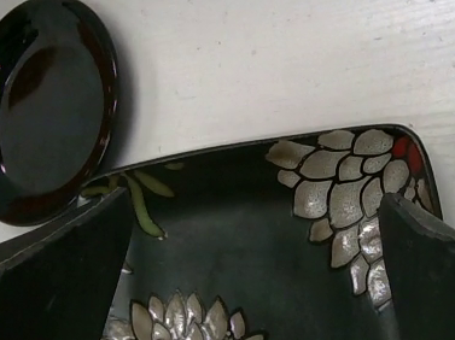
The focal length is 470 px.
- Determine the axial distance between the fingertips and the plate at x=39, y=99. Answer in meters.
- 0.143 m
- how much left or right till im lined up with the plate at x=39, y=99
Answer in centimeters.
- left 15.2 cm
